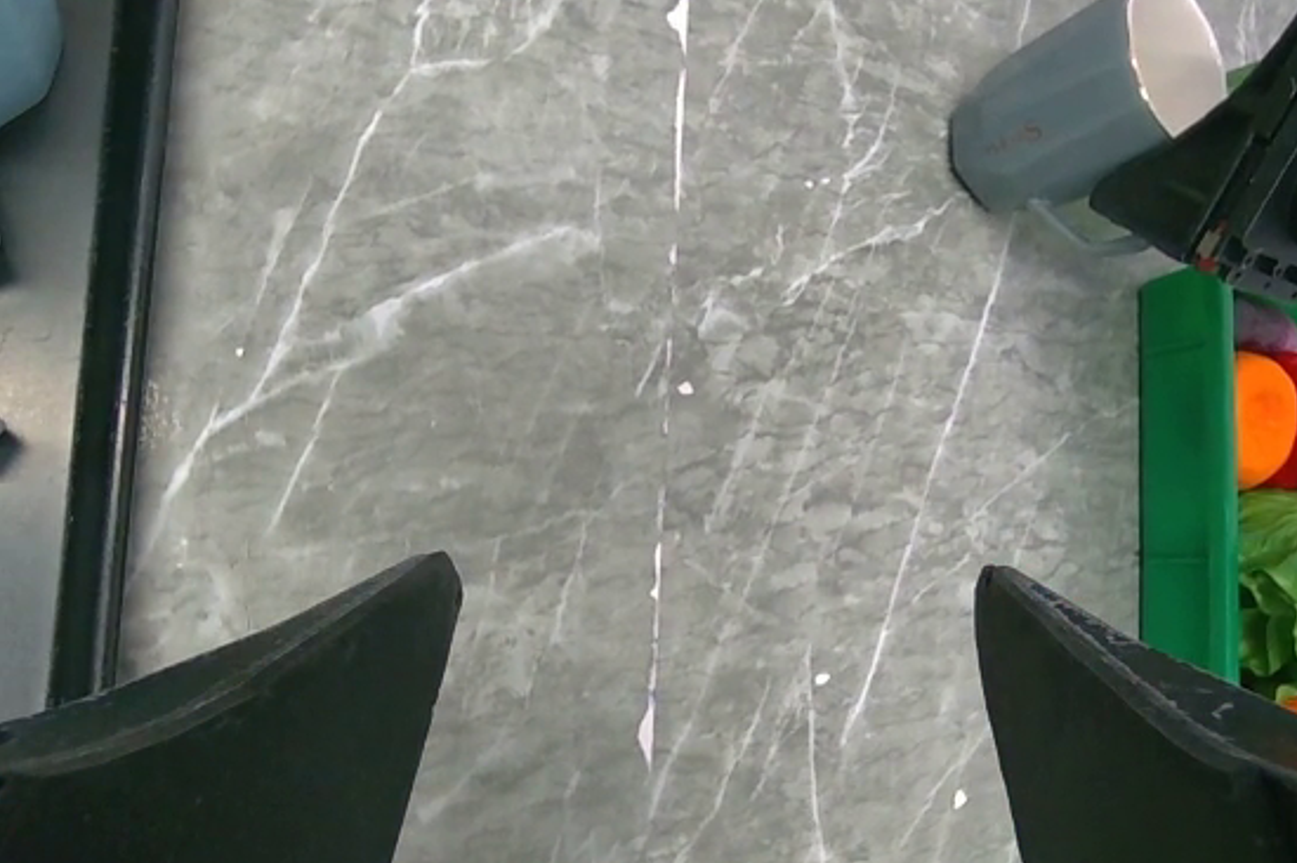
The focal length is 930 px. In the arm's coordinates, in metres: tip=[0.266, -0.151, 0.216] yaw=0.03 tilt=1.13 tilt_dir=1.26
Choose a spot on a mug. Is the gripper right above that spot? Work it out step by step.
Mug: at (1083, 100)
Where the gripper would land: (394, 585)
Offset right in the picture ~ 0.250 m
Offset up in the picture ~ 0.213 m
Picture right, in the arm's axes = (cos(yaw), sin(yaw)) = (cos(0.03), sin(0.03)) = (1.000, 0.030)
Picture up, in the arm's axes = (-sin(yaw), cos(yaw)) = (-0.030, 1.000)
Move = offset right * picture right + offset up * picture up = 0.250 * (1.000, 0.030) + 0.213 * (-0.030, 1.000) = (0.244, 0.221) m
Target = tip + move = (0.266, -0.151) + (0.244, 0.221) = (0.510, 0.070) m
Length of the move = sqrt(0.244**2 + 0.221**2) = 0.329 m
Lined up (within 0.02 m)? 0.329 >= 0.02, so no
